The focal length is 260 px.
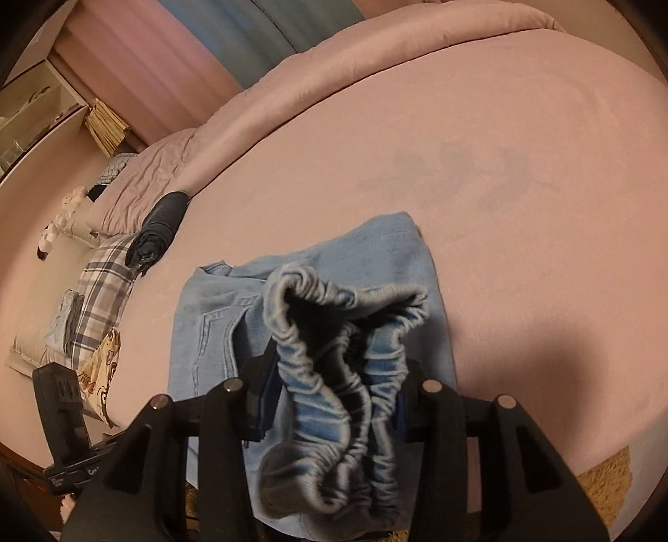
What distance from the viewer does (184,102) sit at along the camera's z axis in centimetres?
108.5

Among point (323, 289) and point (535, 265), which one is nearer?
point (323, 289)

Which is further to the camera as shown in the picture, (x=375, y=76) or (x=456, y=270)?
(x=375, y=76)

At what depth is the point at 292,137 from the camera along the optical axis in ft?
1.51

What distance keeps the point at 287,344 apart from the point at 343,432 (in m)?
0.04

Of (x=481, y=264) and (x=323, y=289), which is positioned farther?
(x=481, y=264)

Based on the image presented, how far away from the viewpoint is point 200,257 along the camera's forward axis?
1.262 ft

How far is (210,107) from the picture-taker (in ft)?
3.74

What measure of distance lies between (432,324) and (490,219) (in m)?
0.08

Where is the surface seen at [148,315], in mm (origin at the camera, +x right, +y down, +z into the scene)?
(-382, 86, 419)

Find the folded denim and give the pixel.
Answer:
(217, 334)

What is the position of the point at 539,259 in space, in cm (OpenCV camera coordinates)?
(11.7, -0.8, 11.3)

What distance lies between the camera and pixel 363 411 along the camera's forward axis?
88 mm

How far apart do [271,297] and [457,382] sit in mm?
98

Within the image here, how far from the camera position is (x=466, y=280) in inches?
5.32

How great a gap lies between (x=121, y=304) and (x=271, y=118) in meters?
0.74

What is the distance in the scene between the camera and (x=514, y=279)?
0.386ft

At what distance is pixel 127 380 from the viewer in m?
0.35
